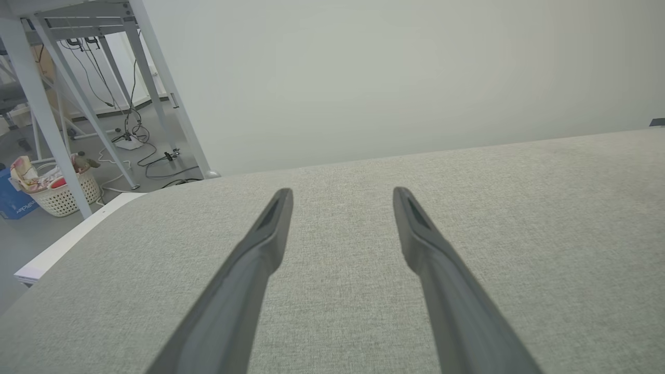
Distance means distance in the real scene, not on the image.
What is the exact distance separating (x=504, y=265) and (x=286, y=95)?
51.6 centimetres

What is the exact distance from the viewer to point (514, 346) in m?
0.05

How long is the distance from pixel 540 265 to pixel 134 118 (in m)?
2.85

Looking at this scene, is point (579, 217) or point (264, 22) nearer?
point (579, 217)

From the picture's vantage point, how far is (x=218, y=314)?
2.26 inches

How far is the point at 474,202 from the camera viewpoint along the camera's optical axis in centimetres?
27.6

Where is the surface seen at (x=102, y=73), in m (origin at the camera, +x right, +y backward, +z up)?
(-1.973, -2.082, 0.889)

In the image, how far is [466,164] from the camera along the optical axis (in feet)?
1.17

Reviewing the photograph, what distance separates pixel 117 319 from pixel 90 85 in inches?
112.58

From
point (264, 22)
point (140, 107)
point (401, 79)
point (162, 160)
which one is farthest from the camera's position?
point (140, 107)

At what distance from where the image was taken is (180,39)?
52.1 centimetres

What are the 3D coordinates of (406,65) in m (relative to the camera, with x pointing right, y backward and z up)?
(0.157, -0.533, 0.237)

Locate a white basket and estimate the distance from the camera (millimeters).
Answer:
(56,192), 1042 millimeters

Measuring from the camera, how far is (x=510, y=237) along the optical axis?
0.751 ft

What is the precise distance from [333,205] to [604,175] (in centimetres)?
33.1

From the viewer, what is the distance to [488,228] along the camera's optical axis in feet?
0.79

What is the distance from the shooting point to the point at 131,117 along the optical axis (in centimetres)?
221.6

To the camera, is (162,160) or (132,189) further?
(162,160)
